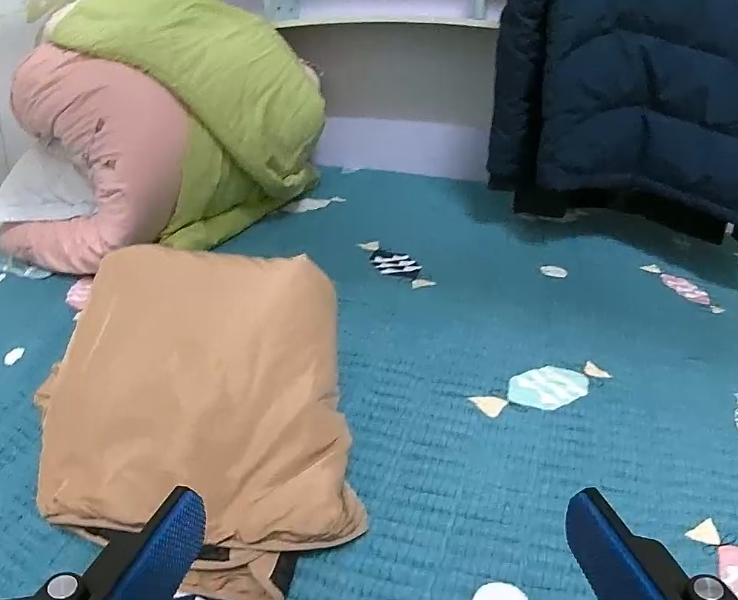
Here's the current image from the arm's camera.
The real-world distance between the teal candy-print quilt at (x=460, y=465) and the folded tan garment at (x=197, y=398) is approximately 23 cm.
The folded tan garment at (x=197, y=398) appears at a camera distance of 32 cm.
distance from the spot at (x=663, y=360) to the spot at (x=58, y=172) is roughly 99 cm
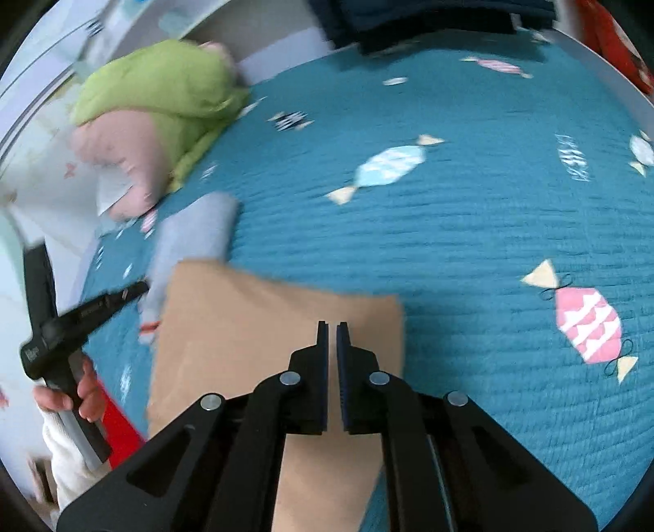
The real-world distance between the teal bedspread at (x=470, y=229) and the spot at (x=147, y=245) is approximately 71 cm.
The spot at (x=500, y=408) appears at a camera distance of 15 cm.
distance from the spot at (x=512, y=180) to the spot at (x=459, y=245) is roughly 12 cm
